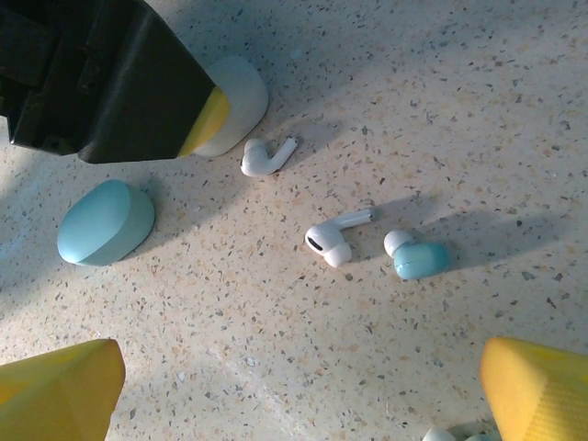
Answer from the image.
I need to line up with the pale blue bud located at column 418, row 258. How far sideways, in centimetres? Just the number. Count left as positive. -4.7
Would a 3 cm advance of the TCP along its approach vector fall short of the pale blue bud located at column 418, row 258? yes
